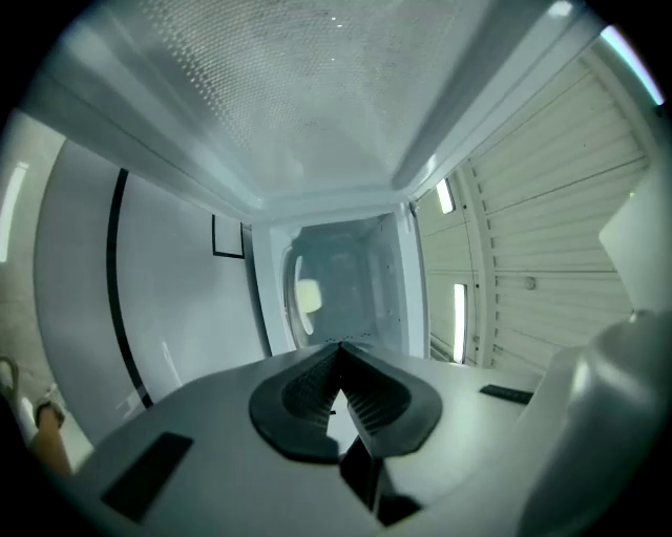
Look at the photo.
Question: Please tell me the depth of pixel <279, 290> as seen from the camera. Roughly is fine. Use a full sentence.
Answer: From where the picture was taken, pixel <279, 290> is about 218 mm away.

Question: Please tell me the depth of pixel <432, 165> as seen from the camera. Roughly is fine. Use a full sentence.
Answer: From where the picture was taken, pixel <432, 165> is about 108 mm away.

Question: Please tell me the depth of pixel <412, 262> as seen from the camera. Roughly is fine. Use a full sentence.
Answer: From where the picture was taken, pixel <412, 262> is about 205 mm away.

